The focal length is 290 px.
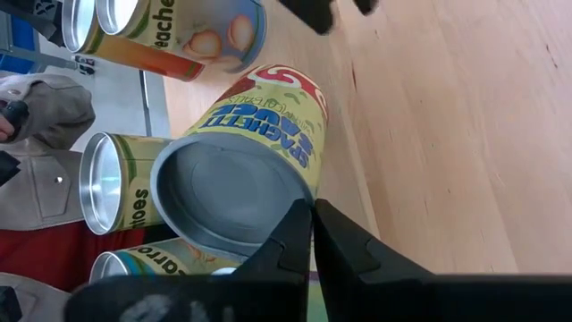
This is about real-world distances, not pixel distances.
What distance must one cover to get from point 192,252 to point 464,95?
27.1cm

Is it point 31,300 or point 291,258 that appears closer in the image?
point 291,258

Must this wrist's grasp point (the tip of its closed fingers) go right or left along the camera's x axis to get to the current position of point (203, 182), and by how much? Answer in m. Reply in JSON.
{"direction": "left", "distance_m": 0.045}

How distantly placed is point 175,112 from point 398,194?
9.81 inches

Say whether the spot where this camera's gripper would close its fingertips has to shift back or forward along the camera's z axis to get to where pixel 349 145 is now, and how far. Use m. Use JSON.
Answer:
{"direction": "forward", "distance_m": 0.079}

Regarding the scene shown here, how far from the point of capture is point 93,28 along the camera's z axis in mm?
203

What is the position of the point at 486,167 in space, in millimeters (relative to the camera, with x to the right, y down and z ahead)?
(180, 5, 259)

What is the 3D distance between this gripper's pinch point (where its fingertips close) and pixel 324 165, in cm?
8.8

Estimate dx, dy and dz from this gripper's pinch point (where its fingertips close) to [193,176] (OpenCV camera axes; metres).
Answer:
(-0.049, -0.012, 0.012)

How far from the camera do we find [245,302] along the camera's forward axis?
0.035 metres

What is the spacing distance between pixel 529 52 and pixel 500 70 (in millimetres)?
22

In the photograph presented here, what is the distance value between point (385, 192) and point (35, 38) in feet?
10.940

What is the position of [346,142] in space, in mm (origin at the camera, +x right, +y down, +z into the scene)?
(39, -12, 188)

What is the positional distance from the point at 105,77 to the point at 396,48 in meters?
2.926

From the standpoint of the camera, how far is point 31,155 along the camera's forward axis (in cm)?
61.7

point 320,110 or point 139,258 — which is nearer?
point 320,110

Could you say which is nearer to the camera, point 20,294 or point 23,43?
point 20,294

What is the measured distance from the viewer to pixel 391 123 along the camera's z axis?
1.023 ft

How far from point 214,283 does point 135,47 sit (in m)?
0.245

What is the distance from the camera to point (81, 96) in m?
0.586

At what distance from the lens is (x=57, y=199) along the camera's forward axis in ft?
1.995

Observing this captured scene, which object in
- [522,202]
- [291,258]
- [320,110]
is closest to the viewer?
[291,258]

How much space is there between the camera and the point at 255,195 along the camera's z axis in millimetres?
118

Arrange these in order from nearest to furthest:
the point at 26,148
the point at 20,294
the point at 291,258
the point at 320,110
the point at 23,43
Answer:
the point at 291,258
the point at 320,110
the point at 20,294
the point at 26,148
the point at 23,43

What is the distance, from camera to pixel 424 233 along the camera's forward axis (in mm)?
290

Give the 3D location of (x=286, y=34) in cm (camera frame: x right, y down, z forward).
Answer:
(0.1, -9.3, 21.3)

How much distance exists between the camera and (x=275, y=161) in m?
0.097
